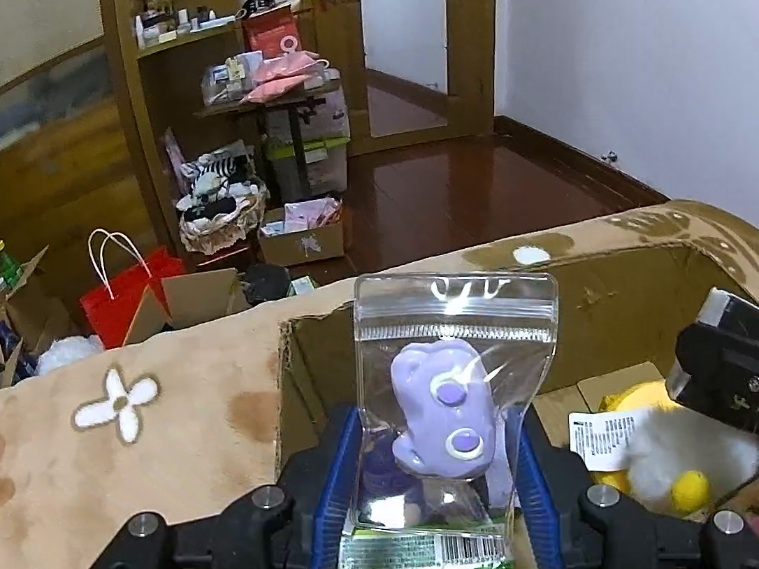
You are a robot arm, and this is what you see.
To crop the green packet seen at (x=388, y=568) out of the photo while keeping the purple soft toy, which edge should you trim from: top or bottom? bottom
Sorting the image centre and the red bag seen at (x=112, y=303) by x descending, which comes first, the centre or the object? the centre
